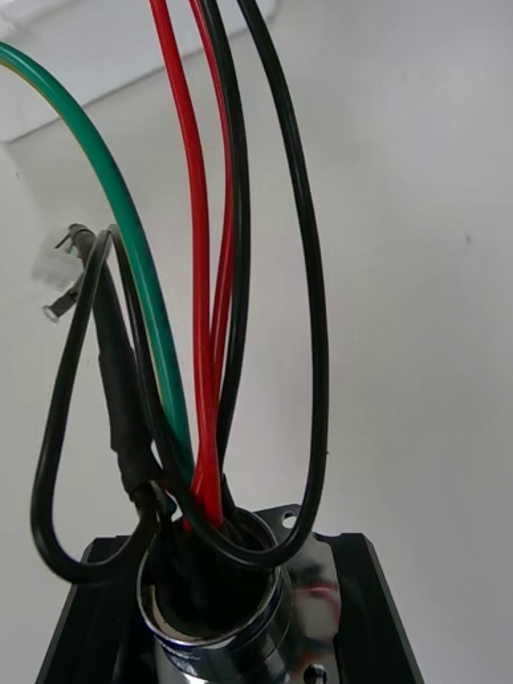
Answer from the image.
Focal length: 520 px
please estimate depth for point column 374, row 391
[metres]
0.28 m
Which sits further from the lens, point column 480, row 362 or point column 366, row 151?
point column 366, row 151
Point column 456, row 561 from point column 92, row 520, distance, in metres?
0.19 m
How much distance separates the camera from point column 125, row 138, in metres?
0.37 m
